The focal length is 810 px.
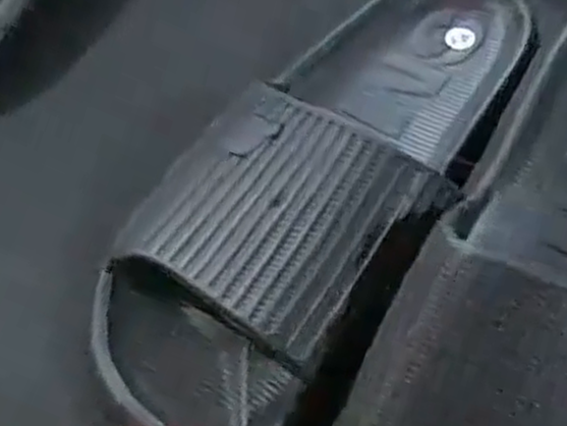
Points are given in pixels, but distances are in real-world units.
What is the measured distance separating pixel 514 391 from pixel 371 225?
0.234ft

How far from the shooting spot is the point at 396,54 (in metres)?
0.376

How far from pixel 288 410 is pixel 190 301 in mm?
52

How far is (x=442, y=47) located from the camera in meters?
0.383

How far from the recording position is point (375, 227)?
281 millimetres

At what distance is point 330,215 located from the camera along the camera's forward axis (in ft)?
0.937

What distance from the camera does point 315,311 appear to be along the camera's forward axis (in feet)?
0.919

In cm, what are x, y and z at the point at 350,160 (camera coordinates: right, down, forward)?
(2.3, -1.9, 28.6)

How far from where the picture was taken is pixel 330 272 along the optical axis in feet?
0.923

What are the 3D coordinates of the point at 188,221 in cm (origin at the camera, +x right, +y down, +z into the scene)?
(-3.6, 0.3, 30.2)

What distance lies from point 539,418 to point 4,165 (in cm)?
26.8

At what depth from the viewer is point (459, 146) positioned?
34.6 cm

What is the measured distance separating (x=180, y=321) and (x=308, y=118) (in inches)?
3.43

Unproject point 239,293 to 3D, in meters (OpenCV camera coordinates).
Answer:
(-0.016, 0.028, 0.287)

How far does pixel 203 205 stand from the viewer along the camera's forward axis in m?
0.302

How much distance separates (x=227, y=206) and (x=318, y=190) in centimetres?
3.5

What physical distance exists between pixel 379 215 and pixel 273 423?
0.262 ft

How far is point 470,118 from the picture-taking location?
0.354 m
